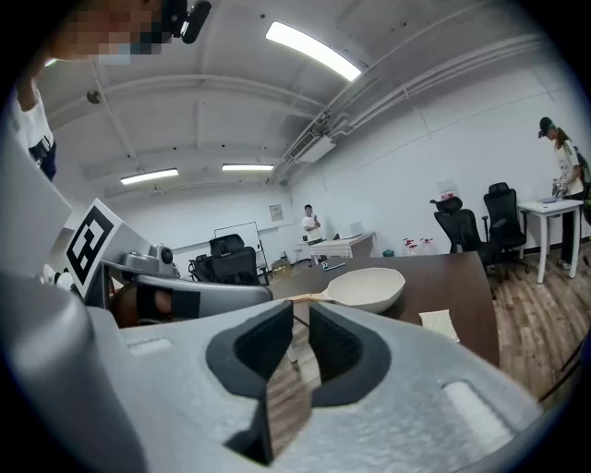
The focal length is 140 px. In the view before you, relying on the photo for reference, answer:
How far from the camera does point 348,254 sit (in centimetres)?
229.1

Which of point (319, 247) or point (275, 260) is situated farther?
point (275, 260)

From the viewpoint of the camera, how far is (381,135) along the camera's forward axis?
2420 mm

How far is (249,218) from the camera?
4583mm

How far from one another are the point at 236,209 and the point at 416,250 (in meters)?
4.79

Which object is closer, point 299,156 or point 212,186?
point 299,156

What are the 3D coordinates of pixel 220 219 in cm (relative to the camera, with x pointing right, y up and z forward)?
(-243.2, 42.5, 406.5)

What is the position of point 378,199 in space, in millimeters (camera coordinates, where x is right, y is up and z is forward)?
(1759, 743, 2795)

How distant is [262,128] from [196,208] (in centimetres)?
297.1

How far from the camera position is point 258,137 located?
3.12 metres

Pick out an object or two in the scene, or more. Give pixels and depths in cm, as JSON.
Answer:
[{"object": "pan", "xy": [365, 288], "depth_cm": 62.6}]

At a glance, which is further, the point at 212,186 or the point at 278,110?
the point at 212,186

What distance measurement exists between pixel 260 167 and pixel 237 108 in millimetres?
1474

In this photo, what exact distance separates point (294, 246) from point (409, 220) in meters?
3.91

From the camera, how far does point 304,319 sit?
0.55 m

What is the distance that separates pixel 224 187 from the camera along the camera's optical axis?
424.4cm

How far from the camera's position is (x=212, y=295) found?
0.09 metres

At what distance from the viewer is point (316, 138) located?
9.267 feet
